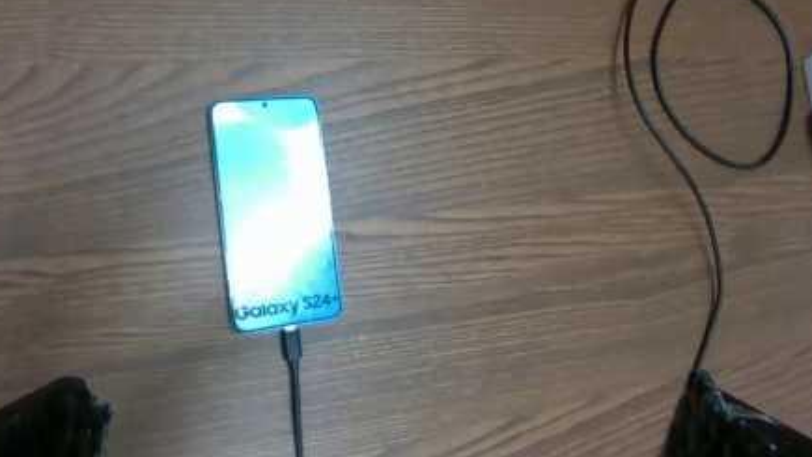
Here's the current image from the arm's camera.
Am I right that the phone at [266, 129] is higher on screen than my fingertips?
yes
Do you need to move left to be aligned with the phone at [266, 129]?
yes
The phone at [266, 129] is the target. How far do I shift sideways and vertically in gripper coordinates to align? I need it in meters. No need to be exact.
0.09 meters to the left / 0.07 meters down
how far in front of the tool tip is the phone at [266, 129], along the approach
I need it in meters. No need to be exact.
0.32 meters
